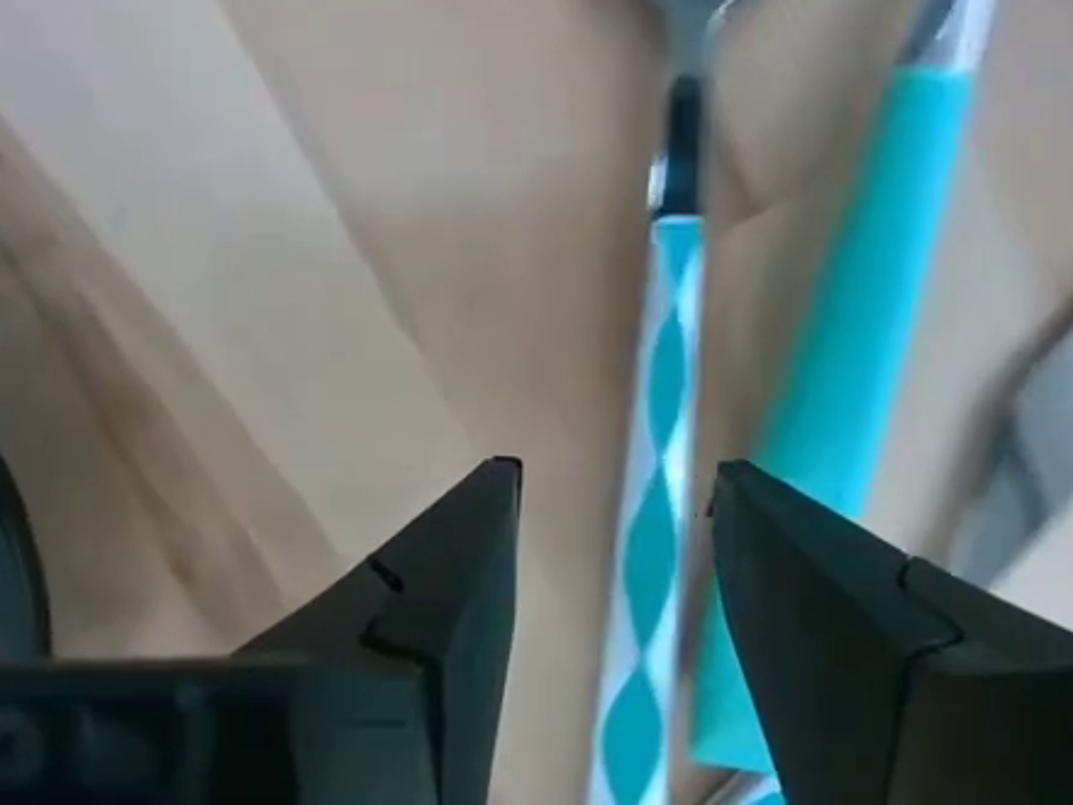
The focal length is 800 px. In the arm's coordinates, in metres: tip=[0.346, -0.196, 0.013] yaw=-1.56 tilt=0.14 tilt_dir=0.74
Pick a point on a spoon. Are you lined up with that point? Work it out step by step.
Spoon: at (652, 396)
Spot straight below the gripper: (630, 456)
Gap right in the picture ≈ 0.003 m
Gap up in the picture ≈ 0.010 m
Picture right, in the arm's axes = (cos(yaw), sin(yaw)) = (cos(-1.56), sin(-1.56)) = (0.011, -1.000)
Picture up, in the arm's axes = (-sin(yaw), cos(yaw)) = (1.000, 0.011)
Move = gap right · picture right + gap up · picture up = 0.003 · (0.011, -1.000) + 0.010 · (1.000, 0.011) = (0.010, -0.003) m
Goal = tip + move = (0.346, -0.196) + (0.010, -0.003) = (0.356, -0.199) m
Length of the move = √(0.010² + (-0.003)²) = 0.010 m
Lined up (within 0.02 m)? 0.010 < 0.02, so yes
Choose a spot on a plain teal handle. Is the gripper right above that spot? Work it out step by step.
Plain teal handle: at (852, 350)
Spot straight below the gripper: (630, 456)
Gap right in the picture ≈ 0.032 m
Gap up in the picture ≈ 0.019 m
Picture right, in the arm's axes = (cos(yaw), sin(yaw)) = (cos(-1.56), sin(-1.56)) = (0.011, -1.000)
Picture up, in the arm's axes = (-sin(yaw), cos(yaw)) = (1.000, 0.011)
Move = gap right · picture right + gap up · picture up = 0.032 · (0.011, -1.000) + 0.019 · (1.000, 0.011) = (0.019, -0.032) m
Goal = tip + move = (0.346, -0.196) + (0.019, -0.032) = (0.365, -0.228) m
Length of the move = √(0.019² + (-0.032)²) = 0.037 m
Lined up (within 0.02 m)? 0.037 ≥ 0.02, so no
